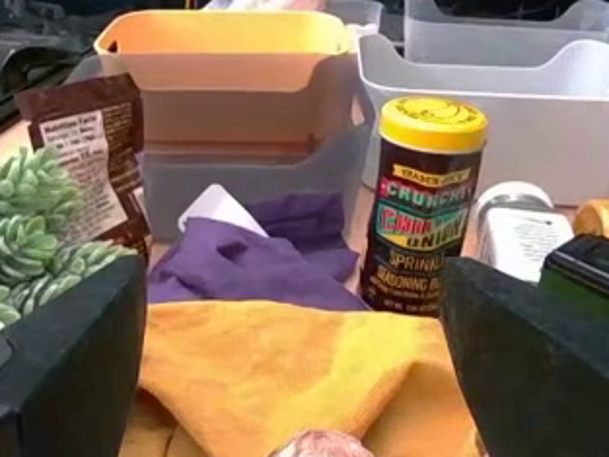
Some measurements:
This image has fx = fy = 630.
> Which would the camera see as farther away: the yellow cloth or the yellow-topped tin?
The yellow-topped tin is deeper.
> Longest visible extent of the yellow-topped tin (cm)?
It comes to about 4.7 centimetres.
